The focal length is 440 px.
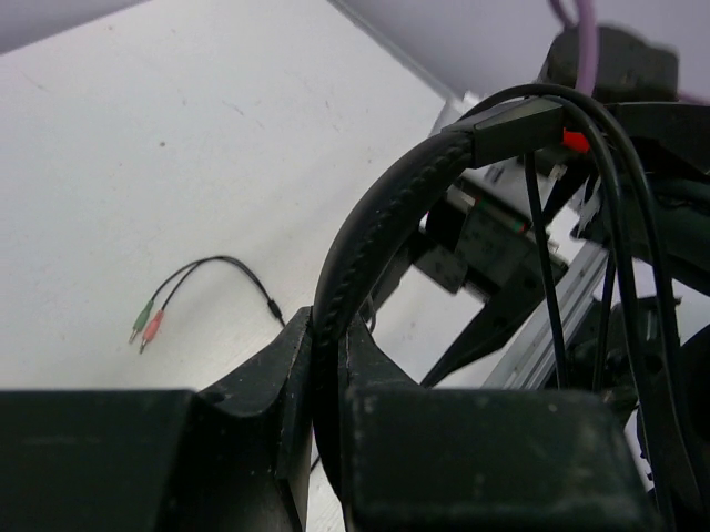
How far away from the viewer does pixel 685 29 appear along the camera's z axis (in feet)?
1.656

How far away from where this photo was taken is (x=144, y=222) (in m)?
0.490

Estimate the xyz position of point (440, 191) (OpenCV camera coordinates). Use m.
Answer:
(0.024, -0.020, 0.111)

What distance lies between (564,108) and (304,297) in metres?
0.410

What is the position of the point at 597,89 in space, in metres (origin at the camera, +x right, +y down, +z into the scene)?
(0.128, -0.093, 0.220)

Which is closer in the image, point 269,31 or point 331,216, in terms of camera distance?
point 331,216

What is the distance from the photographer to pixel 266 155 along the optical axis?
0.566m

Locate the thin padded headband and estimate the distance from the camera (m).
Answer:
(372,237), 0.111 m

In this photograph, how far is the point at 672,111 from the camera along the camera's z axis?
0.115 m

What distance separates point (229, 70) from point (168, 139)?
148mm

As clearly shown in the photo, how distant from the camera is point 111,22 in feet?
1.946

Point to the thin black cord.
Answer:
(540, 237)

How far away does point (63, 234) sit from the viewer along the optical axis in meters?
0.463

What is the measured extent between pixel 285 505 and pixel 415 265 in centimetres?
26.7

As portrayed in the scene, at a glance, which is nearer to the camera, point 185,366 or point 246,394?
point 246,394

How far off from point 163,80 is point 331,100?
229mm

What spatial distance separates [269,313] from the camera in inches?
19.02

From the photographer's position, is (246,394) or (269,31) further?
(269,31)

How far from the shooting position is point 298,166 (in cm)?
57.1
